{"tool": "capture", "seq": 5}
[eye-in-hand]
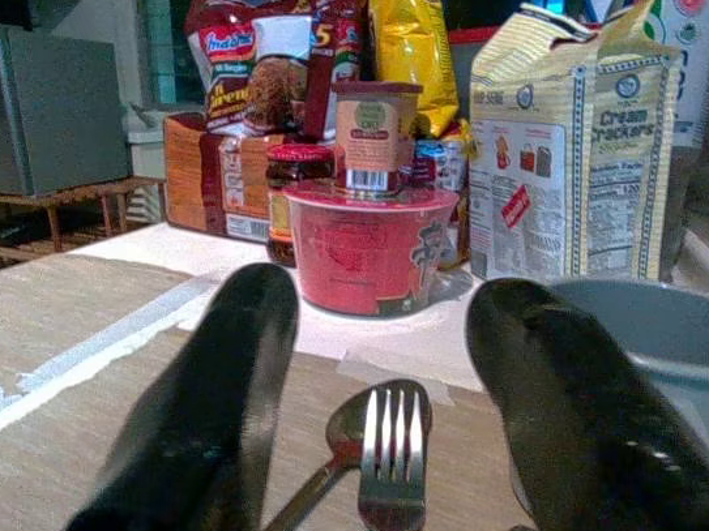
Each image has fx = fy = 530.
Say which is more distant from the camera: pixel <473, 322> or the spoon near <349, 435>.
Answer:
the spoon near <349, 435>
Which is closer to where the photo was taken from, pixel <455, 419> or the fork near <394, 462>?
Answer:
the fork near <394, 462>
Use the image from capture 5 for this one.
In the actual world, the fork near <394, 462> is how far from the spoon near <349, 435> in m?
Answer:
about 0.027 m
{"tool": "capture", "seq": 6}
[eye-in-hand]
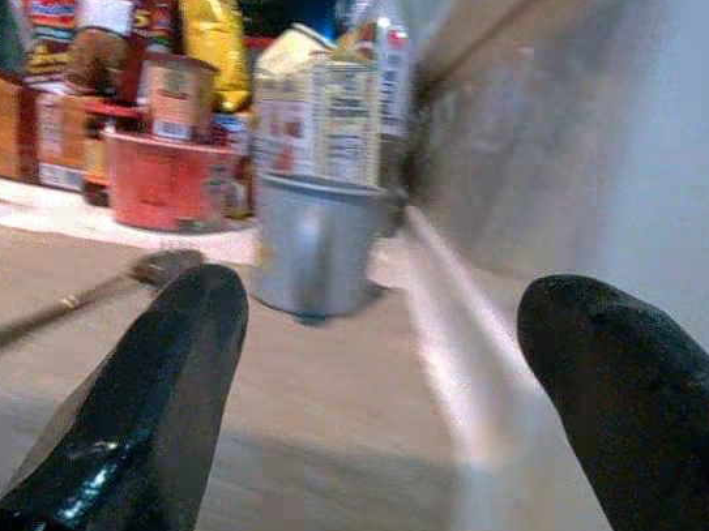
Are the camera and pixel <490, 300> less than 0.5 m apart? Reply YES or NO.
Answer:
YES
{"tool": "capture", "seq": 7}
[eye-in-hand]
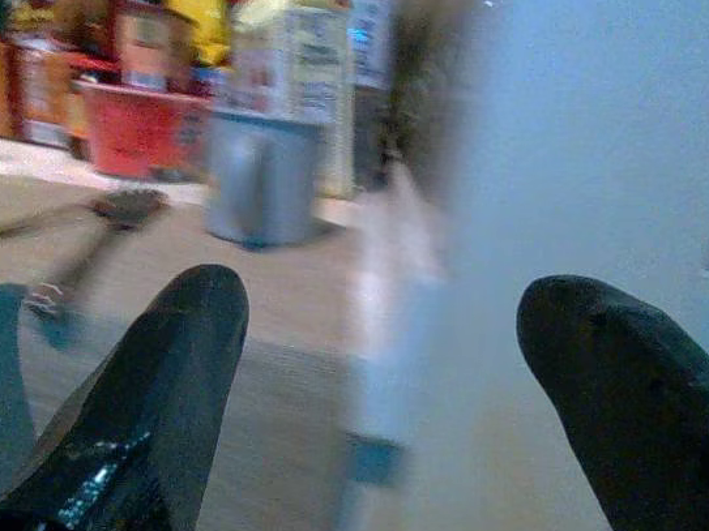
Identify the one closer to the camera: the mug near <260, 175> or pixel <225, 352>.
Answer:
pixel <225, 352>
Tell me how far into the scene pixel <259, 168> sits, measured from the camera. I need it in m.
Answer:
about 0.308 m
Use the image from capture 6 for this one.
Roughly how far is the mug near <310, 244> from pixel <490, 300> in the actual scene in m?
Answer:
about 0.104 m
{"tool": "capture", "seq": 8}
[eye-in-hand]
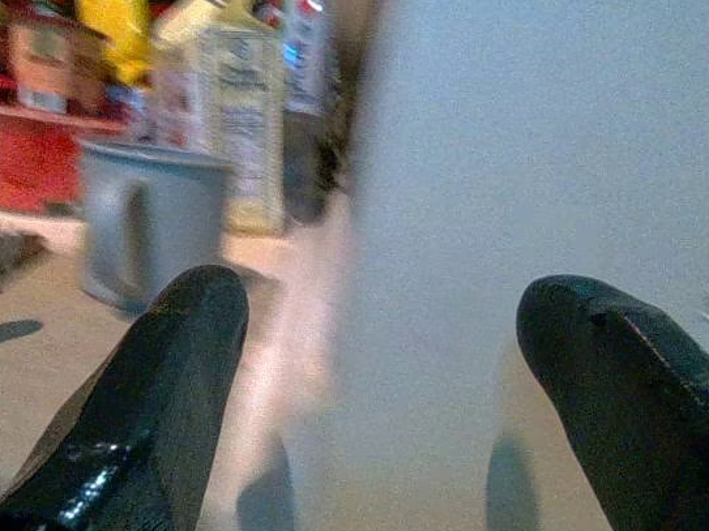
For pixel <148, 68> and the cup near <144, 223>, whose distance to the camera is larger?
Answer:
pixel <148, 68>
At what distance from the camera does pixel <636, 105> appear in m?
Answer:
about 0.116 m
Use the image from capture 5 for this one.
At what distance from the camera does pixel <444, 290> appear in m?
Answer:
about 0.427 m
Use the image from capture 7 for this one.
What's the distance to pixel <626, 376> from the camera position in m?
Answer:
about 0.073 m
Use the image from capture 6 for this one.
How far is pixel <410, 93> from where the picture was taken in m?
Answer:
about 0.580 m
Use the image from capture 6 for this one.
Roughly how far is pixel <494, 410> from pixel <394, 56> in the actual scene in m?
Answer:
about 0.444 m
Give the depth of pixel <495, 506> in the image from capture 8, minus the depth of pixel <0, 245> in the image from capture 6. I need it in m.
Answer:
-0.217 m
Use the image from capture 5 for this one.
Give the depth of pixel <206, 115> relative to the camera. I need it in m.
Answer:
about 0.531 m
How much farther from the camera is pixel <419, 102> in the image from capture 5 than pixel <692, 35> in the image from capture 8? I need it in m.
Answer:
0.339 m
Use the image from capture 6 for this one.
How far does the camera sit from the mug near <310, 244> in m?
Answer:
about 0.300 m
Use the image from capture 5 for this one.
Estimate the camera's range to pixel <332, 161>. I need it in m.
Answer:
about 0.457 m
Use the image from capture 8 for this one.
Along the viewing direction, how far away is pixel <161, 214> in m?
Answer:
about 0.252 m
